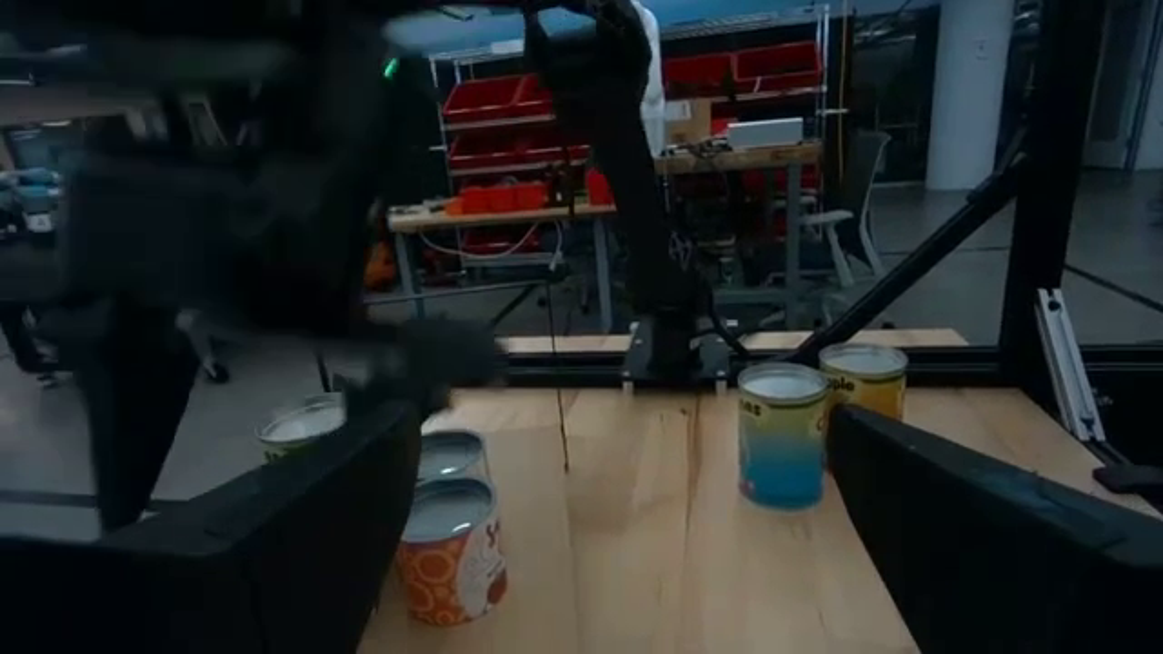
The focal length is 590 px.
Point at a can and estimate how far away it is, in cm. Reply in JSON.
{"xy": [782, 387], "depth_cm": 44.7}
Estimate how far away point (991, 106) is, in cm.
439.9
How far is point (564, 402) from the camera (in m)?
0.69
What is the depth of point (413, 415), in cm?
10.3
